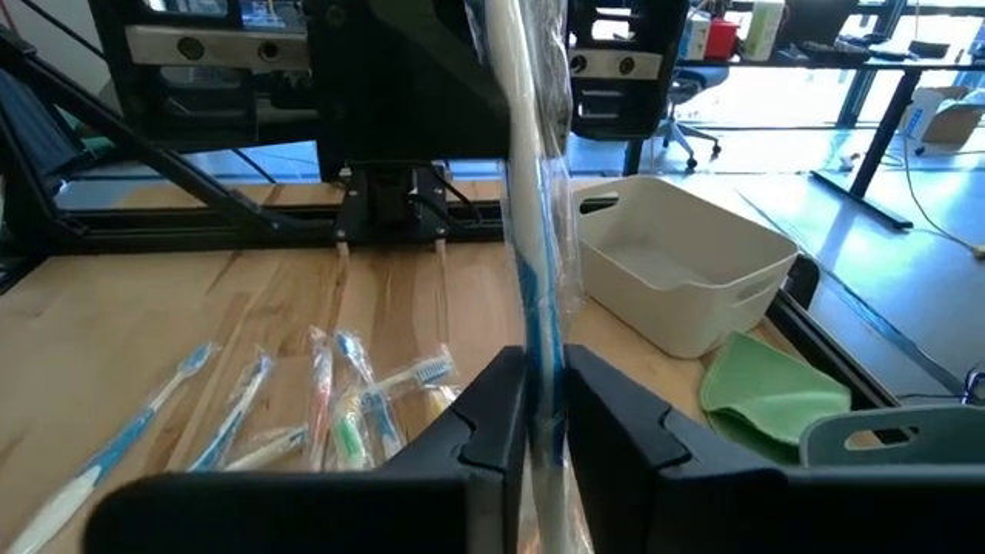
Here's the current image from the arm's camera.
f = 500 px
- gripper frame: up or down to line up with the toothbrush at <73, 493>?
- down
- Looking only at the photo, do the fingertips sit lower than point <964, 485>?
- no
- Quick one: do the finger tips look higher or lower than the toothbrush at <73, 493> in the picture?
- higher
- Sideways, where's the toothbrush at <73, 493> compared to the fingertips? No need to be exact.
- left 27 cm
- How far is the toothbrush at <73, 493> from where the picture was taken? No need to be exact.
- 29 cm
